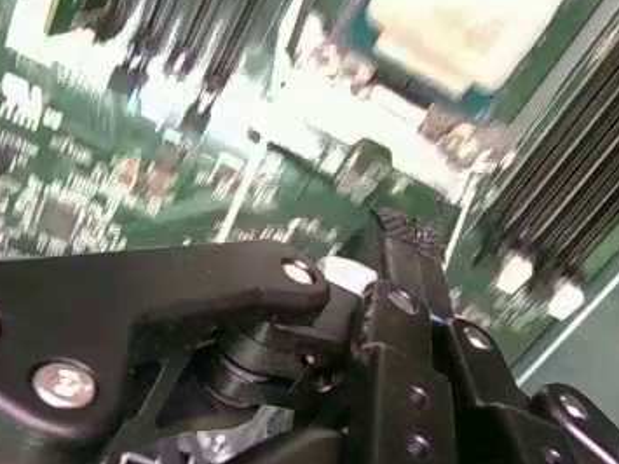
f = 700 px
quick q: the spot at <611, 264> under 0.098 m from the cam? (yes/no)
Answer:
no
For this photo, is the spot at <194, 306> or the spot at <286, 89> closer to the camera?
Answer:
The spot at <194, 306> is nearer.
farther from camera: the spot at <208, 149> than the spot at <140, 339>? (yes/no)
Answer:
yes
Of the spot at <318, 192> and the spot at <6, 318>, which is a longer way from the camera?
Answer:
It would be the spot at <318, 192>.
How far is the spot at <286, 89> to the spot at <6, 318>?
Answer:
Estimated: 0.138 m.
